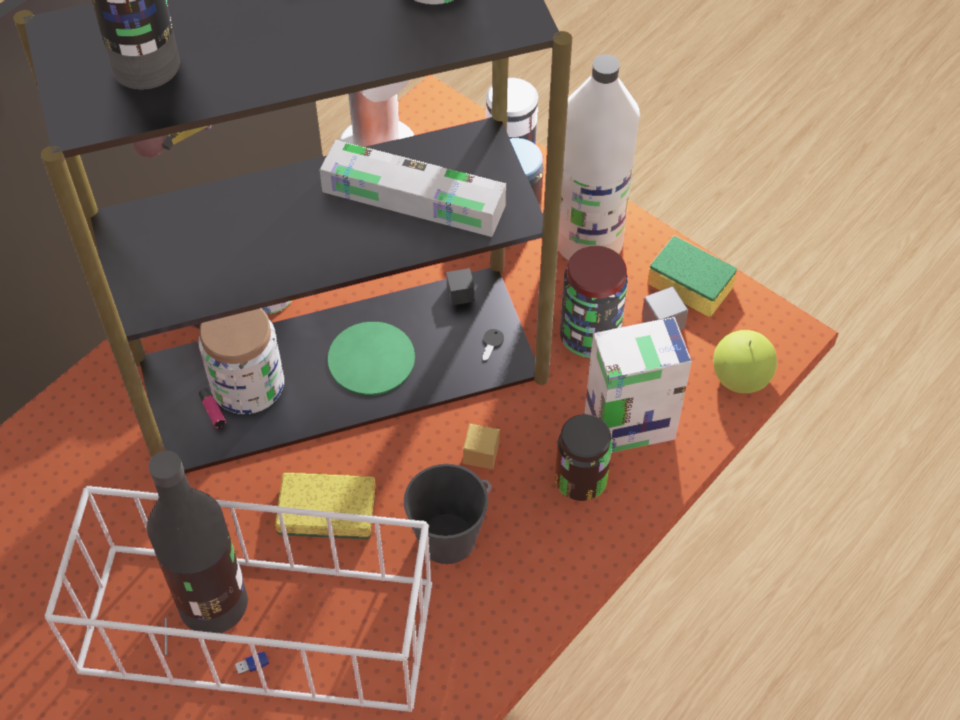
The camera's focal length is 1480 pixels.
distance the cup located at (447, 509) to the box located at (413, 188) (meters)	0.37
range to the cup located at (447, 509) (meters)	1.67
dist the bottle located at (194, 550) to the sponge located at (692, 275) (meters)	0.72
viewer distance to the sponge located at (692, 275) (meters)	1.83
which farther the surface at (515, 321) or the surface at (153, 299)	surface at (515, 321)
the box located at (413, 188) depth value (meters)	1.54
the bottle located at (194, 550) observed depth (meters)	1.45
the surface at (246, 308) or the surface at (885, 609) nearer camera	surface at (246, 308)
